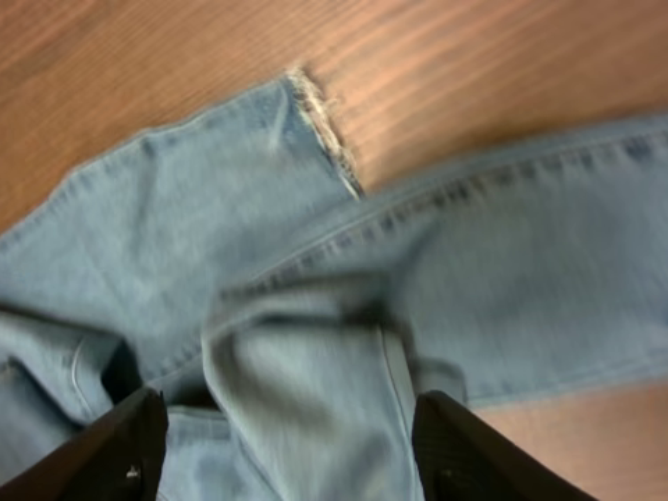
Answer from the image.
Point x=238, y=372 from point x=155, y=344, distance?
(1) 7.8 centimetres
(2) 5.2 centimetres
1
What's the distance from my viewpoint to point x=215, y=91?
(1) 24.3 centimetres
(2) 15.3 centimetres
1
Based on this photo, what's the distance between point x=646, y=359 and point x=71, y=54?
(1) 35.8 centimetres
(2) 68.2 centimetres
1
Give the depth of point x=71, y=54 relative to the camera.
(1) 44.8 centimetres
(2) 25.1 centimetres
2
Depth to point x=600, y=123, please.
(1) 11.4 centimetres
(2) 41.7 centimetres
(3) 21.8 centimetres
3
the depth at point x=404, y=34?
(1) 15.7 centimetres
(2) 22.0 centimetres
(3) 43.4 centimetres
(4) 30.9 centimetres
2
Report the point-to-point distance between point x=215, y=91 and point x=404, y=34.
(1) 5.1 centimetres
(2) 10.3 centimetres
2
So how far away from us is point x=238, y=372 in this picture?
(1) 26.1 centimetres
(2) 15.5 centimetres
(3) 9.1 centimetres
1
